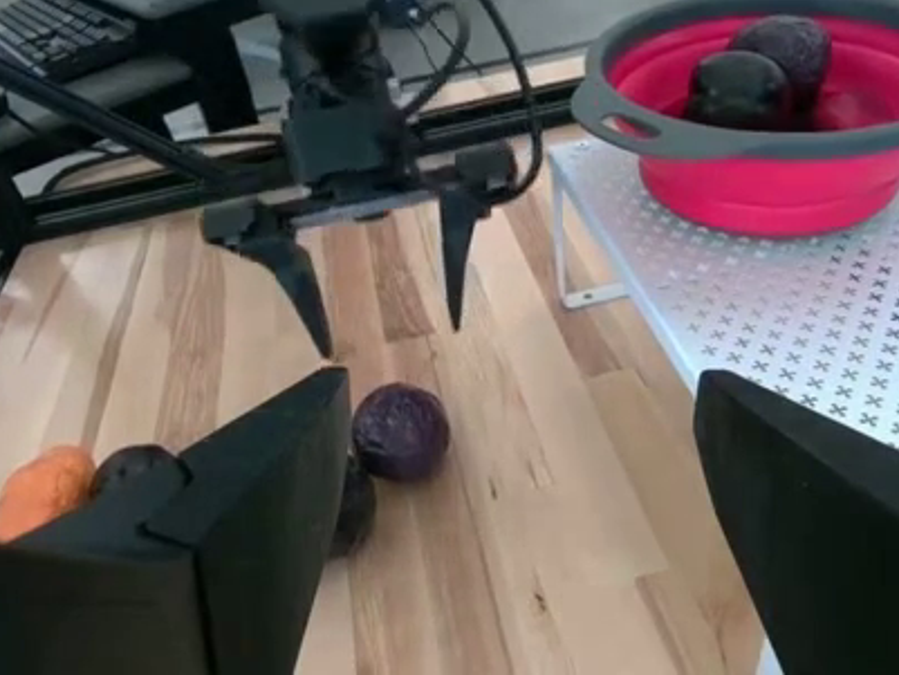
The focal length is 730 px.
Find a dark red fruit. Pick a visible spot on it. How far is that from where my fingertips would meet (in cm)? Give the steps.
Where the fingertips would meet: pixel (525, 395), depth ≈ 10.9 cm
Dark red fruit: pixel (397, 427), depth ≈ 44.2 cm
Forward = object depth - fingertip depth = 44.2 - 10.9 = 33.3 cm
Right of the fingertips ≈ -4.5 cm
Down from the fingertips ≈ 7.6 cm
Distance = √(forward² + right² + down²) = √(33.3² + (-4.5)² + 7.6²) = 34.5 cm
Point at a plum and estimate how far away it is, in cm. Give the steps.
Position in the image: (792, 39)
Edges: (758, 22), (823, 81)
Size in the image = √((823 - 758)² + (81 - 22)²) = 88 px
Real size ≈ 5.0 cm
Depth = focal length × real size / size in the image = 730 × 5.0 / 88 = 41.5 cm
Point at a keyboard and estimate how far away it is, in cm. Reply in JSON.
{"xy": [54, 34], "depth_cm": 104.7}
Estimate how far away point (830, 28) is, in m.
0.44
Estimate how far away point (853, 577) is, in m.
0.07
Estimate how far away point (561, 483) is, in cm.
45.1
